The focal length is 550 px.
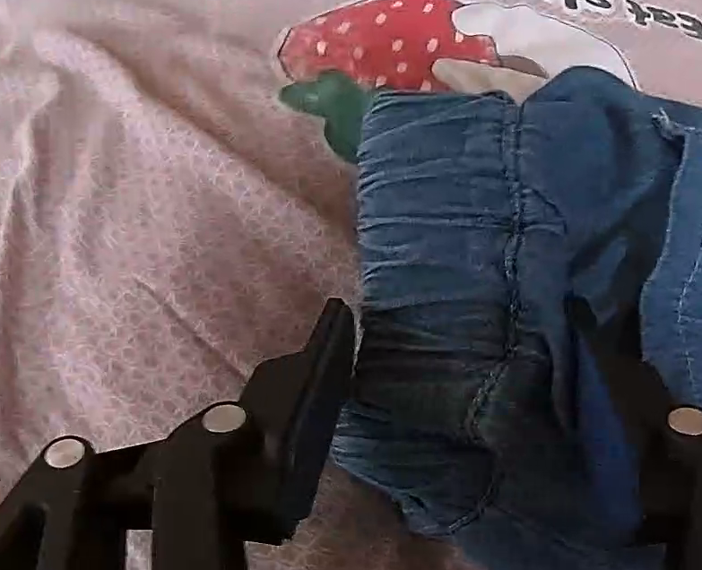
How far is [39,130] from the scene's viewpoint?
15.9 cm

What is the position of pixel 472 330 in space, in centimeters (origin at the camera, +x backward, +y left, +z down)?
(-10.1, -2.2, 0.9)

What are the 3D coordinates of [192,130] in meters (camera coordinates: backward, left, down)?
(-0.155, 0.048, -0.044)

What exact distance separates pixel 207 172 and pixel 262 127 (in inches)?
0.99

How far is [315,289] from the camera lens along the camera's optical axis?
141mm

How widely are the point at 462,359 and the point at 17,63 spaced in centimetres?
19.3

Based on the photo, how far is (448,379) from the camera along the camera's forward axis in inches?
3.97

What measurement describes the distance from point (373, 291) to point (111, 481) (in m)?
0.062

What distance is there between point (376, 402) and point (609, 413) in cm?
4.4

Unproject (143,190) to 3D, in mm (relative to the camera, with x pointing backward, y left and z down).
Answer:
(-149, 60, -25)

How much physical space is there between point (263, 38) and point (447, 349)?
151 mm

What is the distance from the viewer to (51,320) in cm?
13.5

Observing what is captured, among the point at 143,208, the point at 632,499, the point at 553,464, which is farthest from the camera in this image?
the point at 143,208

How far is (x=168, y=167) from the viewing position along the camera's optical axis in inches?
5.95

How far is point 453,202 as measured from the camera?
109mm

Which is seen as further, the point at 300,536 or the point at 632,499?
the point at 300,536

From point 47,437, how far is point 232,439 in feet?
0.257

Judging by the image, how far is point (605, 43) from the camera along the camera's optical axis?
0.711 ft

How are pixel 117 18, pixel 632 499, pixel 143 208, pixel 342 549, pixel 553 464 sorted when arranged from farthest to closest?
1. pixel 117 18
2. pixel 143 208
3. pixel 342 549
4. pixel 553 464
5. pixel 632 499

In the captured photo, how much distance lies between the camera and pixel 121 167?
0.153 metres

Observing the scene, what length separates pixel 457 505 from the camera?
101 millimetres

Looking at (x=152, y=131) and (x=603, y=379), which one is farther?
(x=152, y=131)

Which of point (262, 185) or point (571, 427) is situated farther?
point (262, 185)
